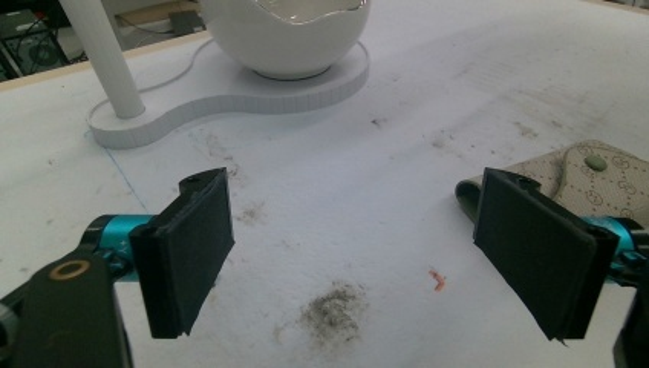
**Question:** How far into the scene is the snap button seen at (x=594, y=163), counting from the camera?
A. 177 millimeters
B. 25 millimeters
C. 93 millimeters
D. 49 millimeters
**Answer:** A

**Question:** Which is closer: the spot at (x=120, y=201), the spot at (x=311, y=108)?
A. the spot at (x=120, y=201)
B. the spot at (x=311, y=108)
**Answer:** A

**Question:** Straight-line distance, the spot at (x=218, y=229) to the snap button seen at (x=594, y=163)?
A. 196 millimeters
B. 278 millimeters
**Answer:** A

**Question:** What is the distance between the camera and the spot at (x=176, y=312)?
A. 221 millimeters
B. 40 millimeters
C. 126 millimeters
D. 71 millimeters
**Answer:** D

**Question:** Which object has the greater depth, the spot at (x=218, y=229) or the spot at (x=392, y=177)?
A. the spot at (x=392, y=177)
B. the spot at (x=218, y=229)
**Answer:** A

